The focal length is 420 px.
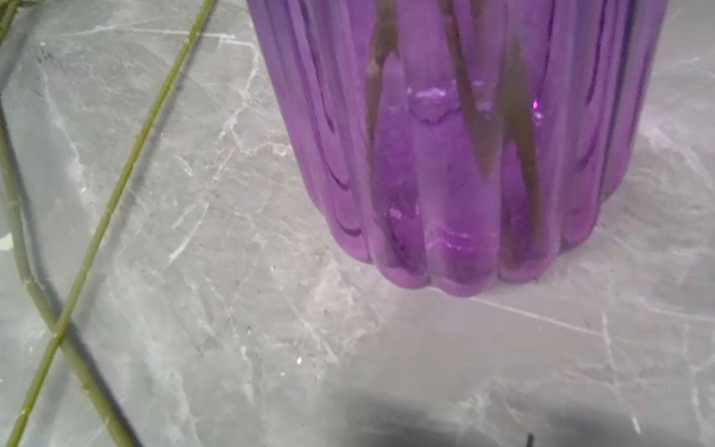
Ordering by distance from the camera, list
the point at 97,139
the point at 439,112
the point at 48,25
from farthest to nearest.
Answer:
1. the point at 48,25
2. the point at 97,139
3. the point at 439,112

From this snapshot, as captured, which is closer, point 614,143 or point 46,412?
point 614,143

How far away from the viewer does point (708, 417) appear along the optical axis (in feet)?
0.35

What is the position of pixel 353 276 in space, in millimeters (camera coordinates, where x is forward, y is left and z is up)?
(154, 0, -18)

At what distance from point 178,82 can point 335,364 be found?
0.17 meters

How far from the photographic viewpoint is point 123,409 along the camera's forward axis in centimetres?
15.2

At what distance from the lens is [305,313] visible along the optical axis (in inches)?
5.99

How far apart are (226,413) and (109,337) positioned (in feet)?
0.19

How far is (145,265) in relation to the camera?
17.9 cm

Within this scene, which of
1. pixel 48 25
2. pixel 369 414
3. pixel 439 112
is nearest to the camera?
pixel 439 112

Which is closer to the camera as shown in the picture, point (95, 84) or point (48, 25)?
point (95, 84)

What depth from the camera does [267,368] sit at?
0.478ft

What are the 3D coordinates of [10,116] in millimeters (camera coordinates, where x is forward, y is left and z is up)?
(248, 187, 54)

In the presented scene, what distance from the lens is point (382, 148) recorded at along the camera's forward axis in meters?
0.09

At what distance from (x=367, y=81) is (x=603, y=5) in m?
0.04

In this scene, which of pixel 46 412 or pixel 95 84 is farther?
pixel 95 84

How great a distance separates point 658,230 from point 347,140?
0.380 ft

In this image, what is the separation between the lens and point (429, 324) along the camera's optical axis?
0.457 ft

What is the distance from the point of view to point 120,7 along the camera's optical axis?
0.914ft

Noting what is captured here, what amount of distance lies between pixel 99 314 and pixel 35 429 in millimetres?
40

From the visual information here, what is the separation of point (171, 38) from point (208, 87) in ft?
0.17

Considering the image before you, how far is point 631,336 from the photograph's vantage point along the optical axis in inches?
4.81

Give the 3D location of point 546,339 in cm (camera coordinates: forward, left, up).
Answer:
(12.8, -6.1, -3.5)
